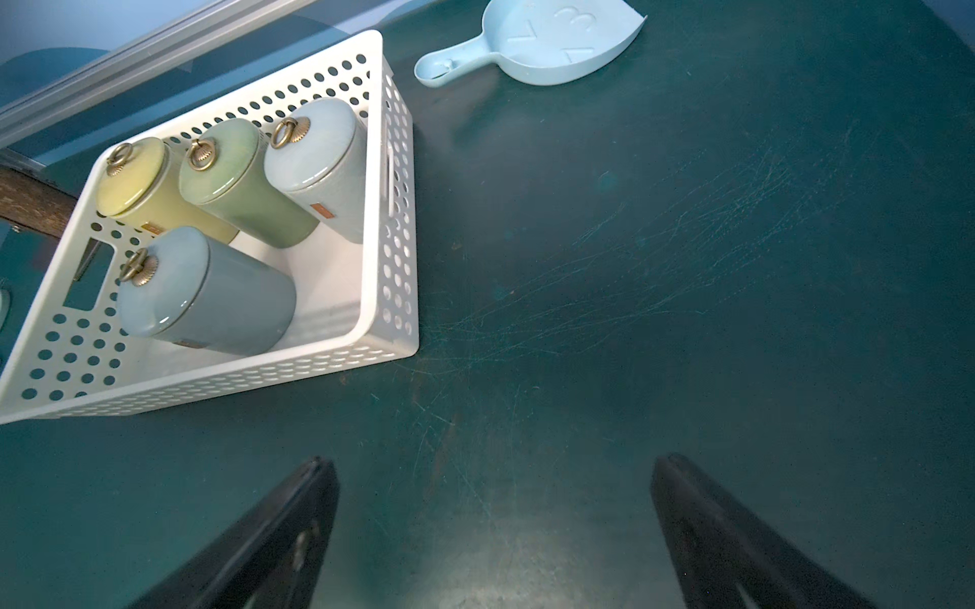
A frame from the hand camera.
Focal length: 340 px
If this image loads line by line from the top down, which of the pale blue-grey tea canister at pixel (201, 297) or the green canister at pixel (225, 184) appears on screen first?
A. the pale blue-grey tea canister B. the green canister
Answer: B
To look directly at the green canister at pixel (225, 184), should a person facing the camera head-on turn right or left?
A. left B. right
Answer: B
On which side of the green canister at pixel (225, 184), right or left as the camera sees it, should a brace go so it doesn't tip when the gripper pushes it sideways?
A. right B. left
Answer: B
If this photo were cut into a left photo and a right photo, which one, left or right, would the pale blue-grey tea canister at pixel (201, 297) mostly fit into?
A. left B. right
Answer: A
